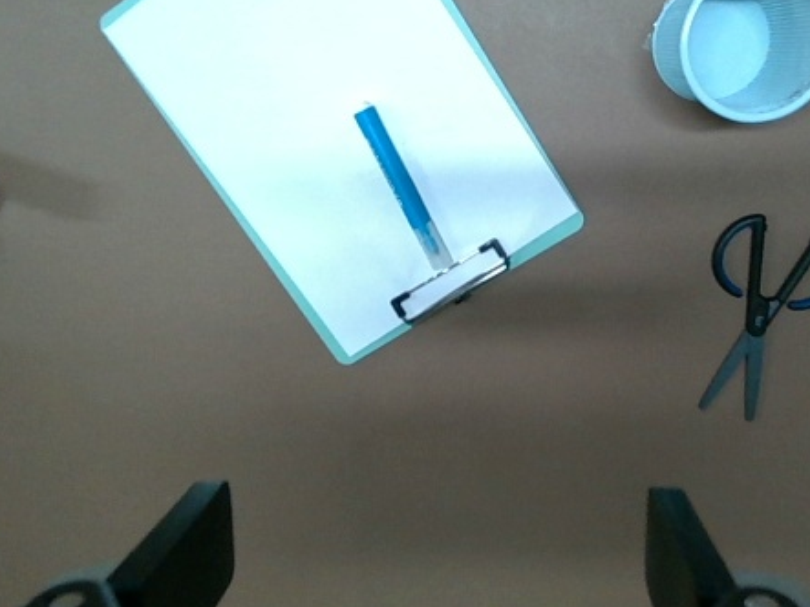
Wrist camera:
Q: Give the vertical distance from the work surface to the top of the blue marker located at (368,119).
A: Measured up from the work surface, the highest point of the blue marker located at (368,119) is at 17 millimeters.
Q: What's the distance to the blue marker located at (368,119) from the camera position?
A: The distance from the camera to the blue marker located at (368,119) is 494 millimeters.
